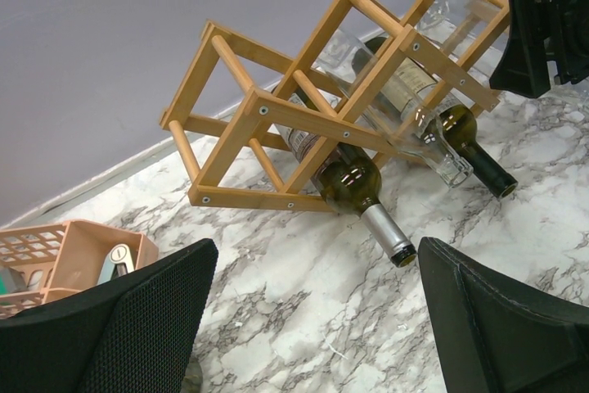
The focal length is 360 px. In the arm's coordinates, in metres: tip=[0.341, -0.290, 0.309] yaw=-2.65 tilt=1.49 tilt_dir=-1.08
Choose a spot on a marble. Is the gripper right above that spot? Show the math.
Marble: at (314, 323)
Where the gripper would land: (337, 371)
Gap right in the image: about -0.027 m
Gap up in the image: about 0.052 m
Image right, in the arm's axes = (cos(yaw), sin(yaw)) = (cos(-2.65), sin(-2.65)) = (-0.882, -0.472)
Image up, in the arm's axes = (-sin(yaw), cos(yaw)) = (0.472, -0.882)
Move = gap right * image right + gap up * image up = -0.027 * (-0.882, -0.472) + 0.052 * (0.472, -0.882) = (0.048, -0.033) m
New position = tip + move = (0.341, -0.290) + (0.048, -0.033) = (0.389, -0.323) m
Distance to move = sqrt(0.048^2 + (-0.033)^2) = 0.058 m
Lined up (within 0.02 m)? 0.058 >= 0.02, so no
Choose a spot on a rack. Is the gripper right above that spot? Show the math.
Rack: at (264, 110)
Where the gripper would land: (337, 371)
Gap right in the image: about -0.049 m
Gap up in the image: about 0.153 m
Image right, in the arm's axes = (cos(yaw), sin(yaw)) = (cos(-2.65), sin(-2.65)) = (-0.882, -0.472)
Image up, in the arm's axes = (-sin(yaw), cos(yaw)) = (0.472, -0.882)
Move = gap right * image right + gap up * image up = -0.049 * (-0.882, -0.472) + 0.153 * (0.472, -0.882) = (0.115, -0.112) m
New position = tip + move = (0.341, -0.290) + (0.115, -0.112) = (0.456, -0.402) m
Distance to move = sqrt(0.115^2 + (-0.112)^2) = 0.161 m
Lined up (within 0.02 m)? 0.161 >= 0.02, so no
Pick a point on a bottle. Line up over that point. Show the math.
Bottle: at (346, 179)
Where the gripper would land: (337, 371)
Gap right in the image: about 0.016 m
Gap up in the image: about 0.180 m
Image right, in the arm's axes = (cos(yaw), sin(yaw)) = (cos(-2.65), sin(-2.65)) = (-0.882, -0.472)
Image up, in the arm's axes = (-sin(yaw), cos(yaw)) = (0.472, -0.882)
Move = gap right * image right + gap up * image up = 0.016 * (-0.882, -0.472) + 0.180 * (0.472, -0.882) = (0.071, -0.166) m
New position = tip + move = (0.341, -0.290) + (0.071, -0.166) = (0.412, -0.456) m
Distance to move = sqrt(0.071^2 + (-0.166)^2) = 0.181 m
Lined up to begin with (within 0.02 m)? 0.181 >= 0.02, so no
